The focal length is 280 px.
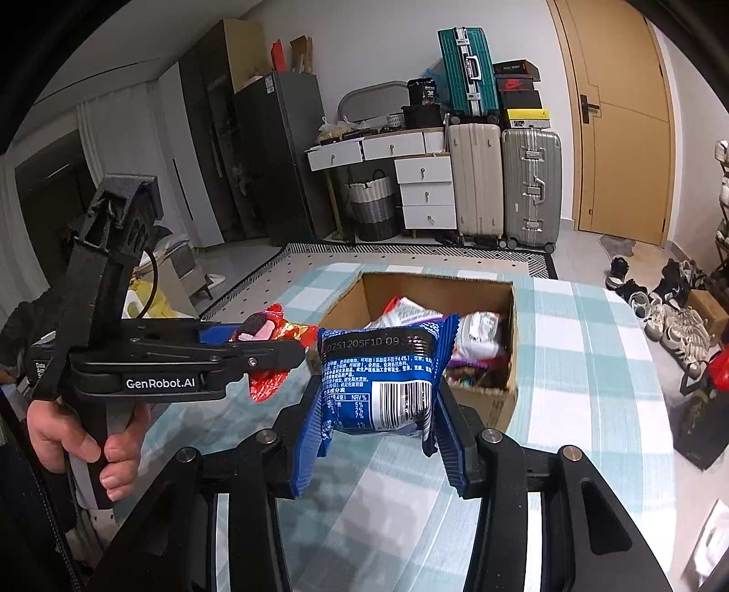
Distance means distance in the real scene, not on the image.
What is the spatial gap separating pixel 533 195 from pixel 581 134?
796 mm

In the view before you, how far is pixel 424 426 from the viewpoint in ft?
0.319

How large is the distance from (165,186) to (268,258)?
1799 millimetres

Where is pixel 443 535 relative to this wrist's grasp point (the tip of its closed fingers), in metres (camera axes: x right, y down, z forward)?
(0.055, 0.149, 0.049)

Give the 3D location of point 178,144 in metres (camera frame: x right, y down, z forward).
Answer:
(-2.083, -1.809, 1.966)

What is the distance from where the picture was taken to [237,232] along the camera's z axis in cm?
249.6

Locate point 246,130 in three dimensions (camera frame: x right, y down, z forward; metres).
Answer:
(-1.020, -1.463, 1.669)

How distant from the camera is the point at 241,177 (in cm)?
204.8

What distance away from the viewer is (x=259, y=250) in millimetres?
2330

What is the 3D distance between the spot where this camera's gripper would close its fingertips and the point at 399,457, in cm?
16.3

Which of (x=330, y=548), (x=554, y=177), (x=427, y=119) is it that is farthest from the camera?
(x=427, y=119)

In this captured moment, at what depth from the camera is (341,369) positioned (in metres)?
0.104

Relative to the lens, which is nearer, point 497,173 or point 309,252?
point 497,173

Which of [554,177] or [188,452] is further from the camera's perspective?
[554,177]

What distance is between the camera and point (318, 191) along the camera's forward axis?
195.8 centimetres

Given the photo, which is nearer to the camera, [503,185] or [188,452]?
[188,452]

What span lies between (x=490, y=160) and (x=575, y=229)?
0.975m

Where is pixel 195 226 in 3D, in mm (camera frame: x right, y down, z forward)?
(-2086, -1036, 2614)

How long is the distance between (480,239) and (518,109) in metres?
0.874

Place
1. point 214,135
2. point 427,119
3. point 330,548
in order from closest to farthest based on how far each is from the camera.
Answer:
point 330,548 < point 427,119 < point 214,135

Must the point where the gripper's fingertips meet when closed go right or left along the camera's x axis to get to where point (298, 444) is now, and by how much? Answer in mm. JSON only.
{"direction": "left", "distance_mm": 24}

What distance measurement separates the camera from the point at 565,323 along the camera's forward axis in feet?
1.149

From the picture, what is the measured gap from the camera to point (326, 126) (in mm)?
1682

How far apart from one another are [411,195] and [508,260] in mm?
715

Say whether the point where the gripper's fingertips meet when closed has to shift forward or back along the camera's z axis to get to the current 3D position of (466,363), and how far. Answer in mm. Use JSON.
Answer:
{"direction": "forward", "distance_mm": 129}

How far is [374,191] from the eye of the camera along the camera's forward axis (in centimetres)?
171.8

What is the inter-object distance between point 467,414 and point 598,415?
0.268 meters
